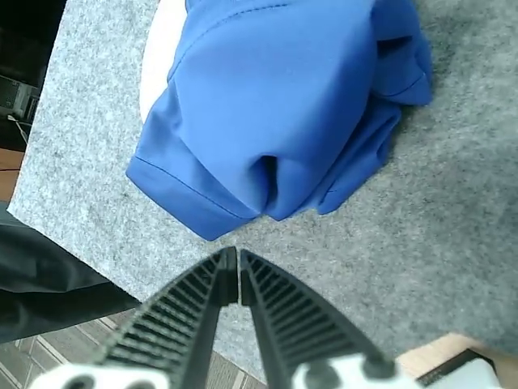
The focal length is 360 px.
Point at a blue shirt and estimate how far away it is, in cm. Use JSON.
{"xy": [276, 106], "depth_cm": 15.0}
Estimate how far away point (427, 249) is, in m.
0.215
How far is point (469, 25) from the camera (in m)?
0.212
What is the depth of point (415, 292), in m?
0.216
